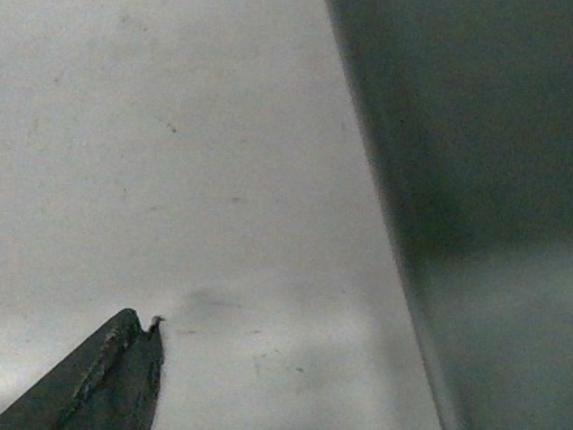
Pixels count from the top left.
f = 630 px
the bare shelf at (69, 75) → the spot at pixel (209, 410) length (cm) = 7.8
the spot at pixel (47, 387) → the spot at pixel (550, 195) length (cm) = 9.5
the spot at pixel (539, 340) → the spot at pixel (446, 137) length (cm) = 4.5
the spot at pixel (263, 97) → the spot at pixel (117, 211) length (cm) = 3.9
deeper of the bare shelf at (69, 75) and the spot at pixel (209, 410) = bare shelf at (69, 75)
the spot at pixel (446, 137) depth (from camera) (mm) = 129
